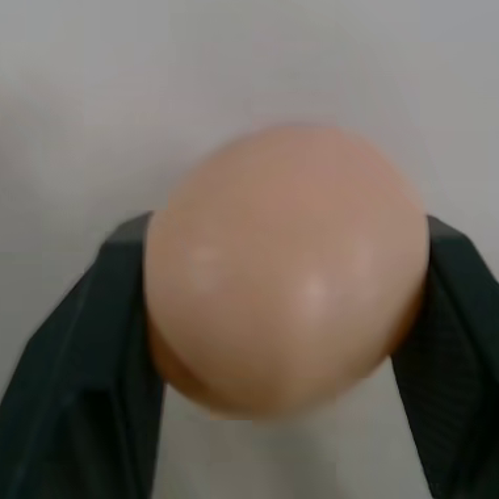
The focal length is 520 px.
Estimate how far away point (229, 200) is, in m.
0.07
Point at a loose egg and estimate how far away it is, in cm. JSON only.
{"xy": [286, 268], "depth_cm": 6.2}
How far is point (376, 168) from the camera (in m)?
0.07
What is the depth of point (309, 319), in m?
0.06
